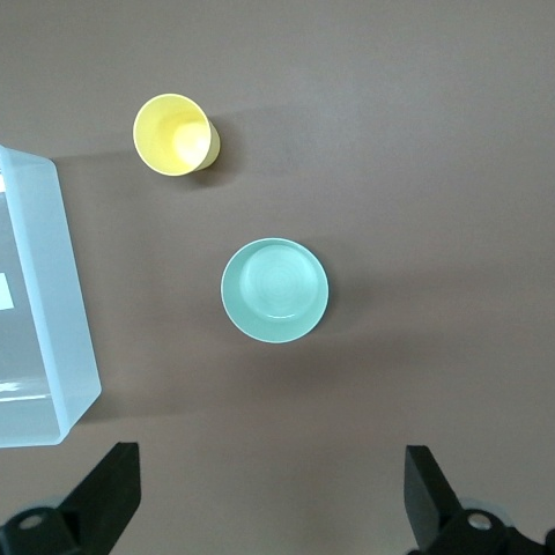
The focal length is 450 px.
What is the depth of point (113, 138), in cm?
51.9
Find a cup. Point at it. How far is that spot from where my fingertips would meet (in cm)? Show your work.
Where the fingertips would meet: at (274, 451), depth ~ 16.4 cm
Cup: at (177, 141), depth ~ 51.3 cm
Ahead = object depth - fingertip depth = 51.3 - 16.4 = 34.9 cm
Right of the fingertips ~ -13.4 cm
Down from the fingertips ~ -22.4 cm
Distance = sqrt(ahead**2 + right**2 + down**2) = sqrt(34.9**2 + (-13.4)**2 + (-22.4)**2) = 43.6 cm
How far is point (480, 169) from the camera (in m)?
0.502
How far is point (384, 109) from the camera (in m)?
0.494
